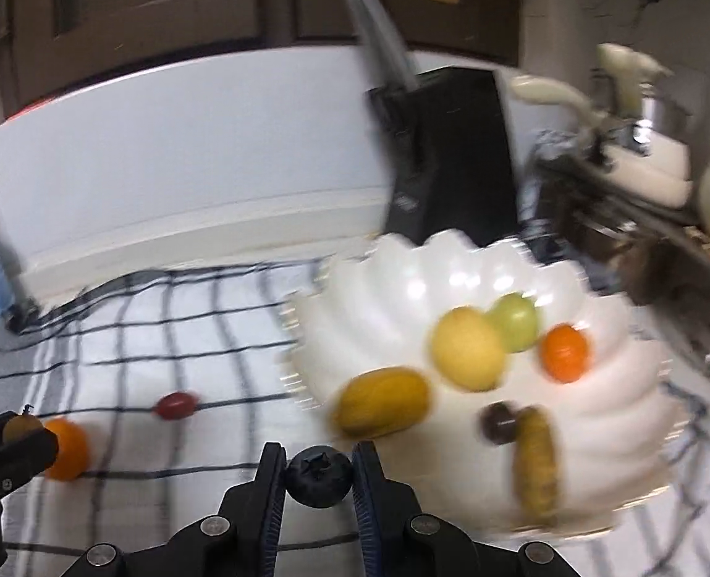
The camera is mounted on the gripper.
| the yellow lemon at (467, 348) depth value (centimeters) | 24.9 |
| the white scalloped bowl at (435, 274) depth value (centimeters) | 34.9 |
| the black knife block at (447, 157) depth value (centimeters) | 36.8 |
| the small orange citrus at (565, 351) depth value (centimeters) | 26.5 |
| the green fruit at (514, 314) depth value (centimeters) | 29.5 |
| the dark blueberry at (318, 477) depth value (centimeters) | 9.9 |
